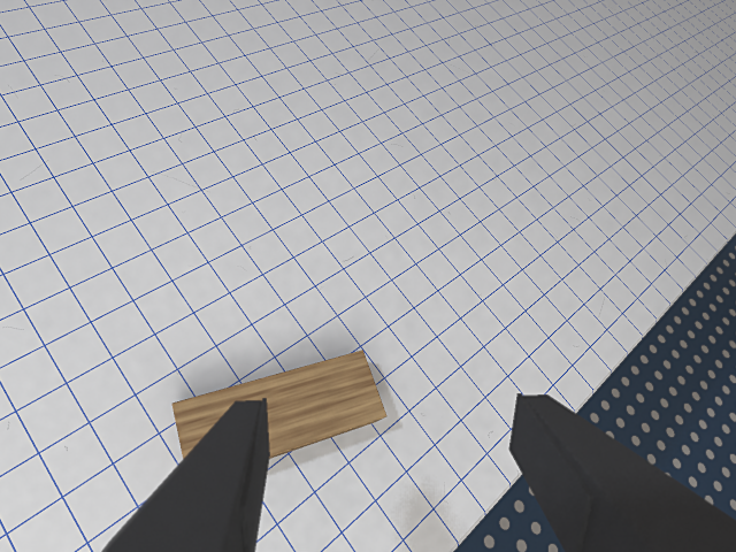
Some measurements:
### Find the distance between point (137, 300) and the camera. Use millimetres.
about 199 mm

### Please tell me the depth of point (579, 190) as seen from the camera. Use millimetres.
about 320 mm

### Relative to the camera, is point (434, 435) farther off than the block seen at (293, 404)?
yes

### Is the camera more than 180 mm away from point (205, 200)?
yes

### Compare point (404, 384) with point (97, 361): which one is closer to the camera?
point (97, 361)

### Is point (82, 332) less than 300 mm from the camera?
yes

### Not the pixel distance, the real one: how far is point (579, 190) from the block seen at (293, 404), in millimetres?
about 243 mm

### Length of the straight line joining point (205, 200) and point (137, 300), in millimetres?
about 61 mm

